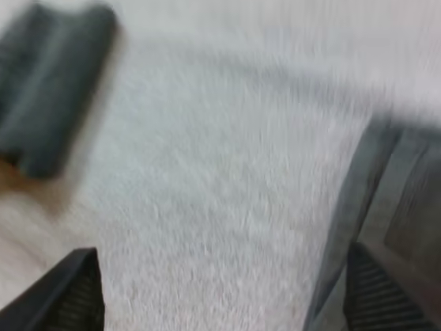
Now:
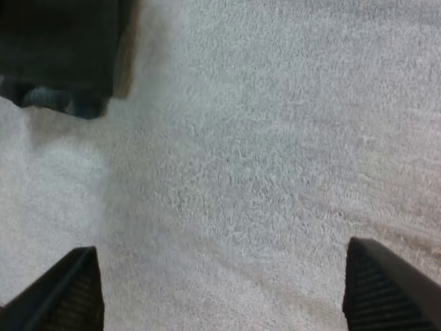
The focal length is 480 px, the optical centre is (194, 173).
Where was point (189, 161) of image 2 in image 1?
[147, 243]
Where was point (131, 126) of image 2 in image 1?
[88, 193]
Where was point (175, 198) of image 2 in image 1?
[127, 284]
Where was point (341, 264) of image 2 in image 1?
out of view
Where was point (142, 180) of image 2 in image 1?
hidden
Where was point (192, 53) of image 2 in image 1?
[161, 122]
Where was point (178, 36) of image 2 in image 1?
[148, 101]
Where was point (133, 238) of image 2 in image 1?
hidden
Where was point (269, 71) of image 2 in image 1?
[243, 155]
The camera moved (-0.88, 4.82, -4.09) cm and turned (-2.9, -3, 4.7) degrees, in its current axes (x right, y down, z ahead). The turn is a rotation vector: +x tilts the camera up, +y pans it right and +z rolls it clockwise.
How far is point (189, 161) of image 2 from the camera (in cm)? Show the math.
Same point in image 1: (147, 243)
Lens distortion: small
With the camera's turn undone = (147, 243) rotated by (2.9, 3, -4.7) degrees = (177, 221)
Disparity in y = 221 - 161 = 60 px
Pixels from centre = 221 - 173 = 48 px
Depth = (focal length * move down - pixels from centre * move ahead) / disparity = (480 * 4.82 - 48 * (-4.09)) / 60 = (2313.6 - (-196.32)) / 60 = 2509.92 / 60 = 41.8 cm
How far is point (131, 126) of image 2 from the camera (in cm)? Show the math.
Same point in image 1: (88, 193)
Lens distortion: small
With the camera's turn undone = (88, 193) rotated by (2.9, 3, -4.7) degrees = (115, 176)
Disparity in y = 176 - 126 = 50 px
Pixels from centre = 176 - 173 = 3 px
Depth = (focal length * move down - pixels from centre * move ahead) / disparity = (480 * 4.82 - 3 * (-4.09)) / 50 = (2313.6 - (-12.27)) / 50 = 2325.87 / 50 = 46.5 cm
